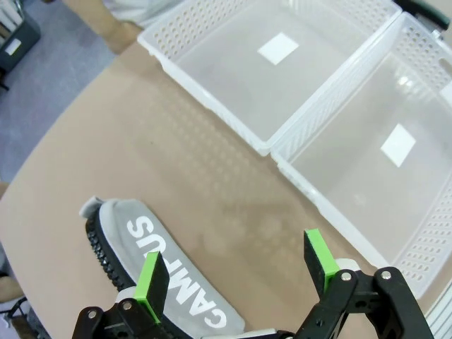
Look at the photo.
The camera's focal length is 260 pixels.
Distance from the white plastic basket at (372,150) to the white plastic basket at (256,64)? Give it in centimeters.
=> 18.8
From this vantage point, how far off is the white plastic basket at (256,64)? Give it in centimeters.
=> 32.3
